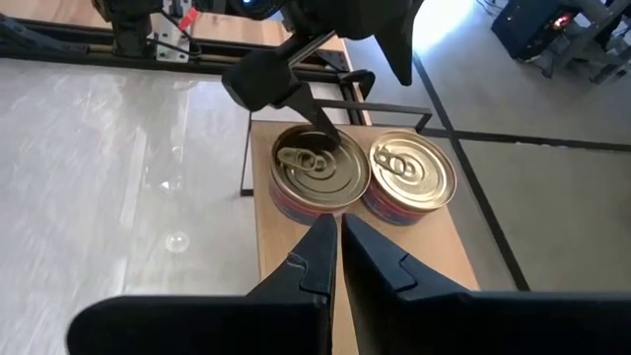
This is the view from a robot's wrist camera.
From where the picture was taken, the surface at (5, 186) is about 37.8 centimetres away.
The surface at (605, 166) appears at a camera distance of 217.9 centimetres.
In the real scene, the surface at (584, 110) and the surface at (277, 277) are separated by 330.1 centimetres, point to point.
The straight-line distance between the surface at (605, 166) and the surface at (5, 186) is 297.4 centimetres.
Seen from the camera, of the surface at (277, 277) and the surface at (593, 108) the further one is the surface at (593, 108).
